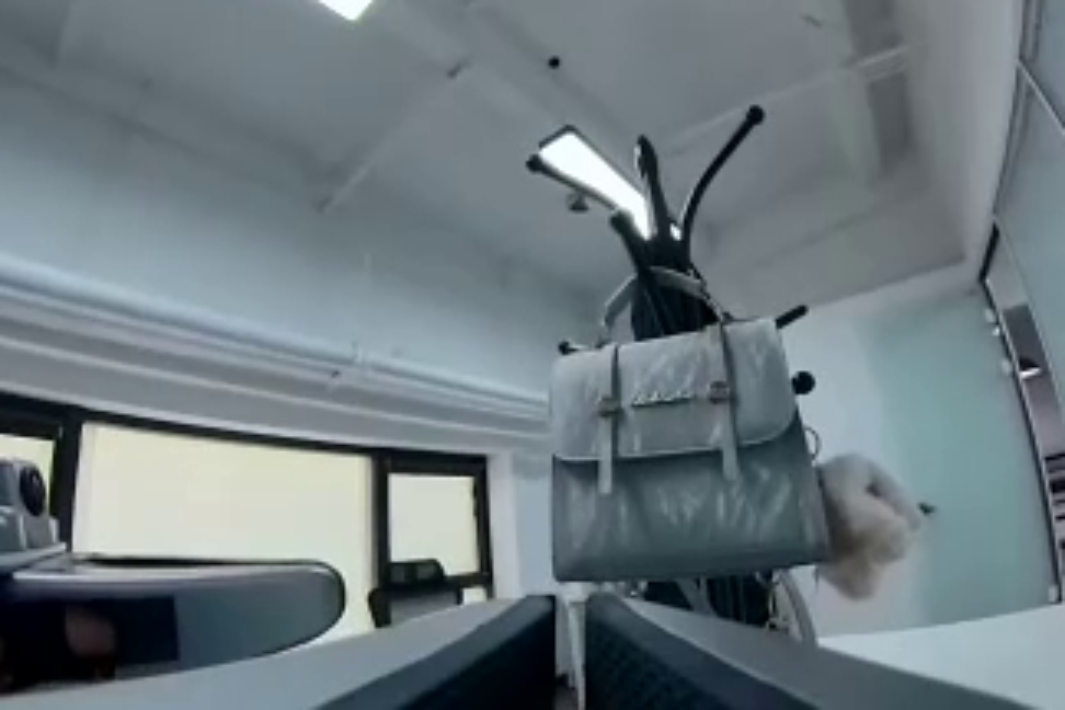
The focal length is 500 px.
1. I'm wondering whether the bag at pixel (678, 442) is less wide than 30 cm. True or false?
true
